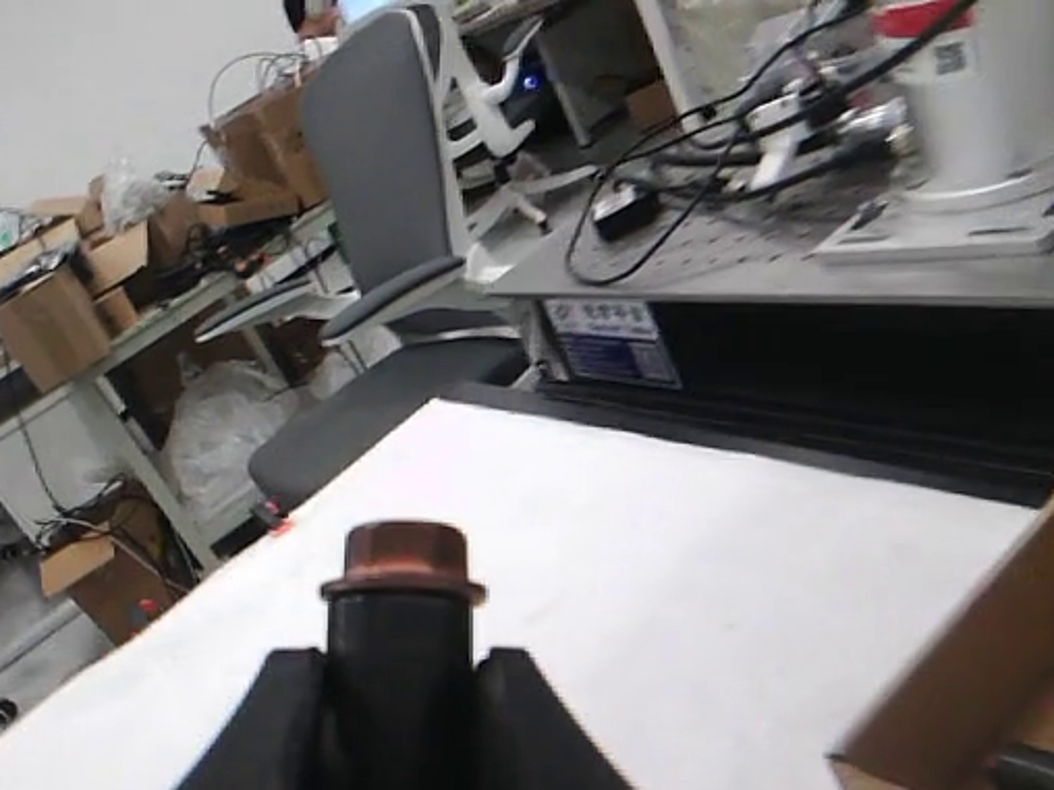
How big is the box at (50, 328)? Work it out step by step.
True size ≈ 17.3 cm
Edge pixels: (26, 289), (78, 371)
Size in the image = √((78 − 26)² + (371 − 289)²) = 97 px
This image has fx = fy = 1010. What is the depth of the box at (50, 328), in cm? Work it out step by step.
Distance from the camera = focal length × true size / size in the image = 1010 × 17.3 / 97 = 180.1 cm
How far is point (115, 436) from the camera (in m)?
2.154
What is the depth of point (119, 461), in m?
2.199
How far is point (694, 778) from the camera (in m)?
0.386
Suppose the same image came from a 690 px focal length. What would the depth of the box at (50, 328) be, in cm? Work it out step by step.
Distance from the camera = focal length × true size / size in the image = 690 × 17.3 / 97 = 123.1 cm
